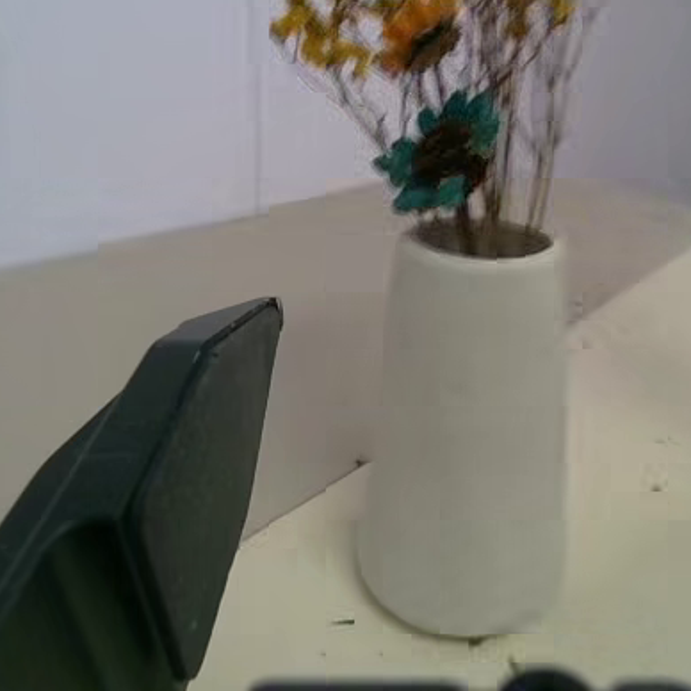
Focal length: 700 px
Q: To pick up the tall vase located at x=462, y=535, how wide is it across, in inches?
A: Somewhere near 2.4 in.
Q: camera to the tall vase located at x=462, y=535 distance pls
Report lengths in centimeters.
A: 22.1 cm or so.
